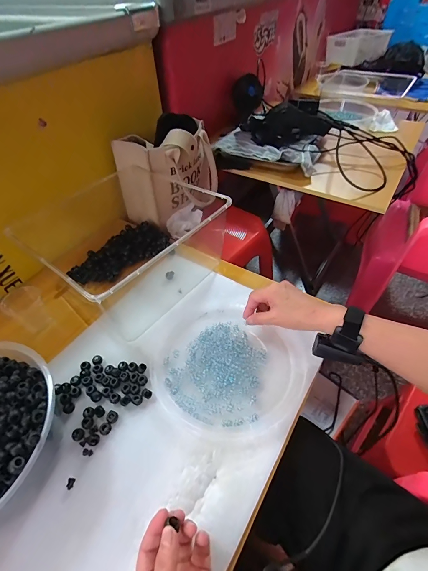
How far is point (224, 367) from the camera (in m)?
0.486
